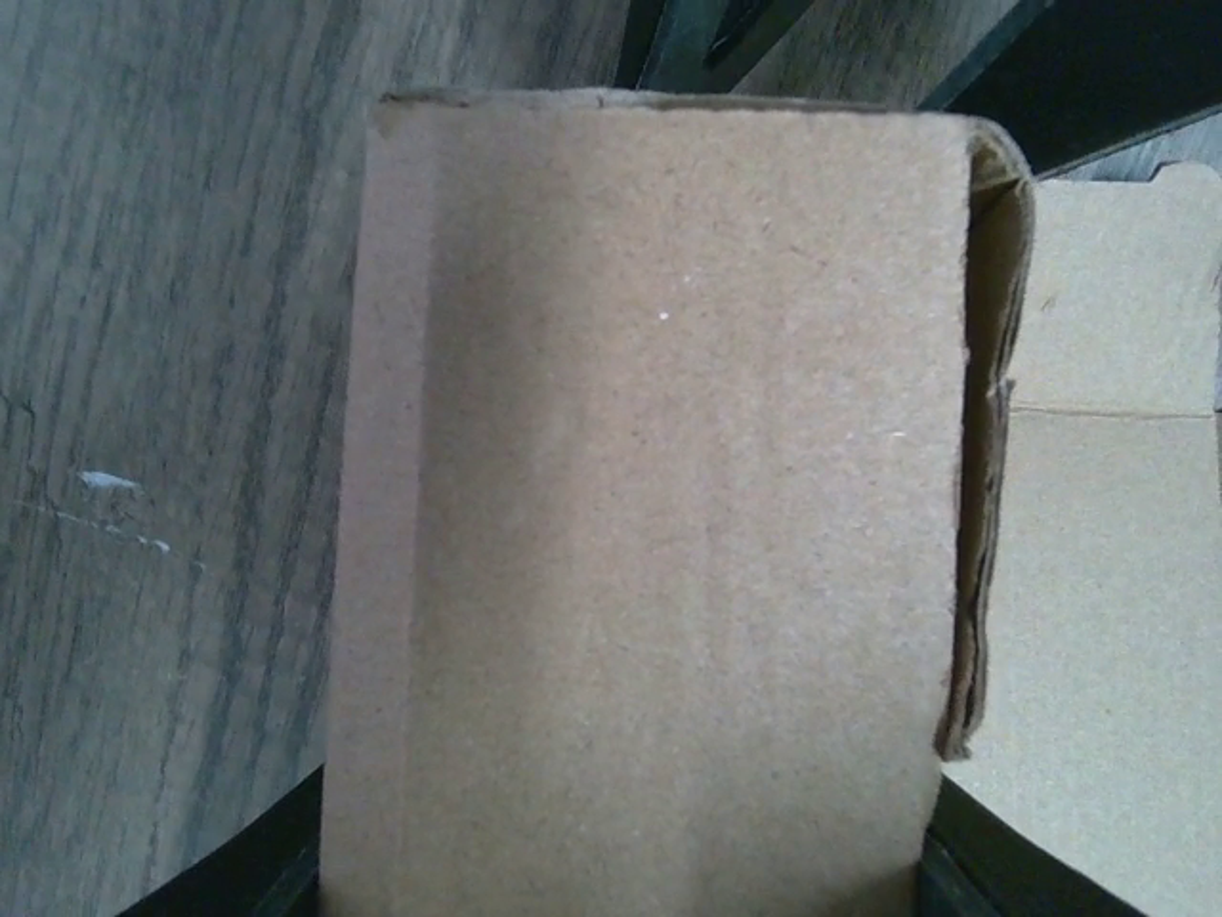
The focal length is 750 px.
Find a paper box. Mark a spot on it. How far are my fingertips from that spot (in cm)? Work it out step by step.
Where the fingertips would meet: pixel (623, 737), depth ≈ 9.5 cm
Paper box: pixel (676, 434), depth ≈ 5.7 cm
Forward = object depth - fingertip depth = 5.7 - 9.5 = -3.8 cm
Right of the fingertips ≈ 0.4 cm
Down from the fingertips ≈ -3.7 cm
Distance = sqrt(forward^2 + right^2 + down^2) = sqrt((-3.8)^2 + 0.4^2 + (-3.7)^2) = 5.3 cm
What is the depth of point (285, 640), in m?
0.164
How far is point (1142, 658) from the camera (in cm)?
16.5
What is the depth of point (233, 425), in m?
0.154
